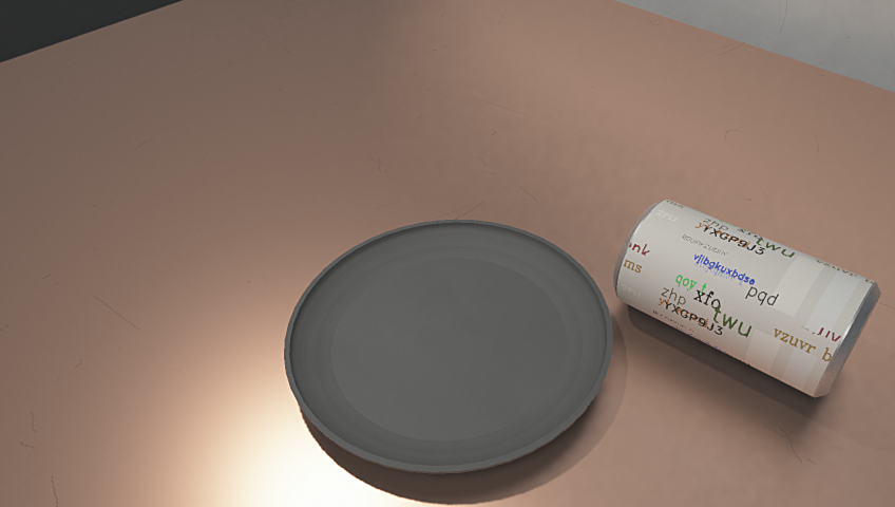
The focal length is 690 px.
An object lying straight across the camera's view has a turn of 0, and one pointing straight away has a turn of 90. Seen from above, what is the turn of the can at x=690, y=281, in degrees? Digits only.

41

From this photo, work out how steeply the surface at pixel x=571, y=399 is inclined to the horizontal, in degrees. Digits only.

25

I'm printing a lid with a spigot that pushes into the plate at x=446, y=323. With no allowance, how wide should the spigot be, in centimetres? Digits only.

18

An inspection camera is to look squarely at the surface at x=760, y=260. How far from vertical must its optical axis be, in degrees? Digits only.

9

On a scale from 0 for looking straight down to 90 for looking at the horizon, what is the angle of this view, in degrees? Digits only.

48

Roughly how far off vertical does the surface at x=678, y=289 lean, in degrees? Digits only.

23

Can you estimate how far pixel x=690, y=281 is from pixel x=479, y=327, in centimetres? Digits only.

12

